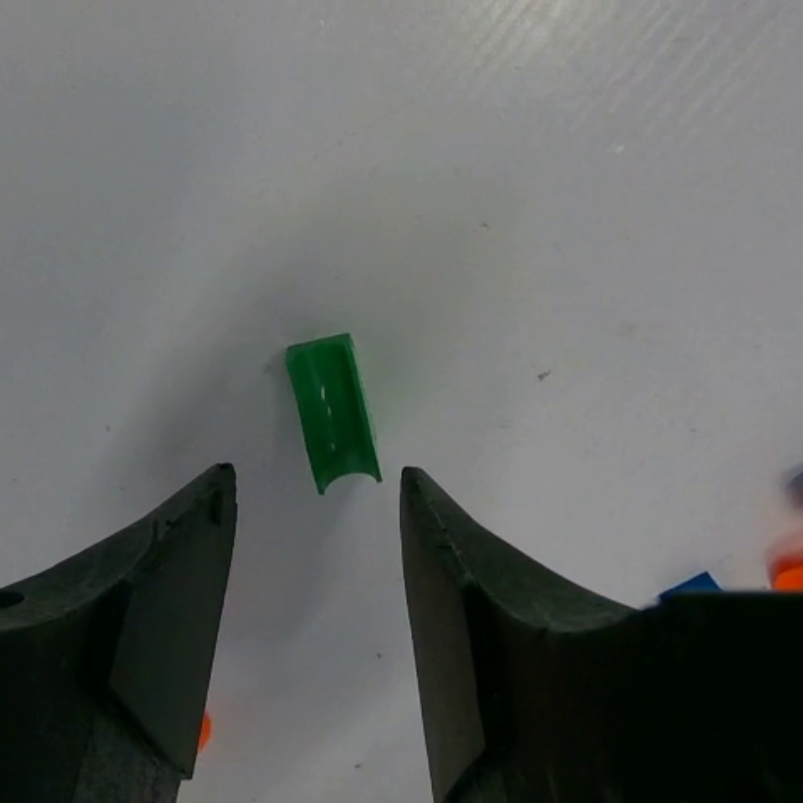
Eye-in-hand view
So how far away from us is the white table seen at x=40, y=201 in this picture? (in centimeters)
14.2 cm
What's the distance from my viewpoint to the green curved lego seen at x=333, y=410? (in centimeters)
15.9 cm
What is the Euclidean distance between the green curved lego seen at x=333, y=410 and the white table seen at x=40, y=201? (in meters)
0.080 m
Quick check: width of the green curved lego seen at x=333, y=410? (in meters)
0.016 m
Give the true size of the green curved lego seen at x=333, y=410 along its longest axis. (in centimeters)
3.5 cm
